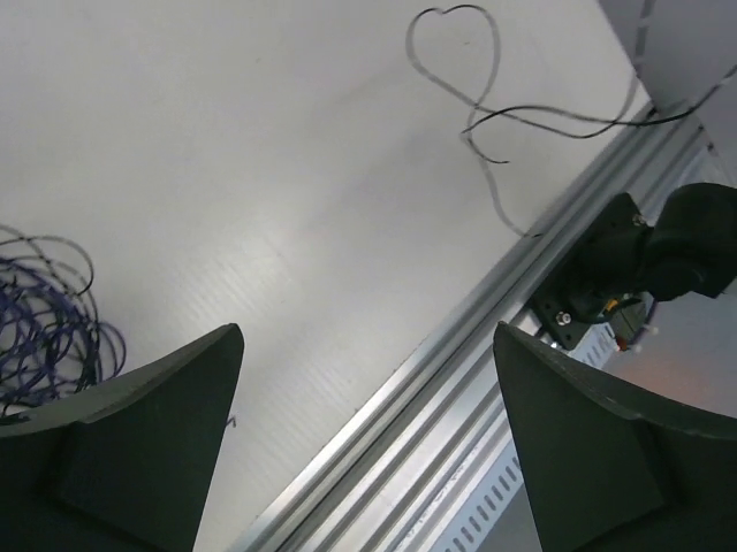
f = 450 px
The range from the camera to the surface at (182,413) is 105 millimetres.
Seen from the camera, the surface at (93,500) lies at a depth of 72 millimetres.
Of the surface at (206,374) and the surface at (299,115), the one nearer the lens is the surface at (206,374).
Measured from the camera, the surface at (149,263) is 300 millimetres away.
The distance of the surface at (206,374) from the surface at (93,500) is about 48 millimetres.
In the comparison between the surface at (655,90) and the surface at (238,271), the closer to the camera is the surface at (238,271).
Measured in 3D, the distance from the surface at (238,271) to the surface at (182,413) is 227 millimetres.
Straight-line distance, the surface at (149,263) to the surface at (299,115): 161 millimetres.
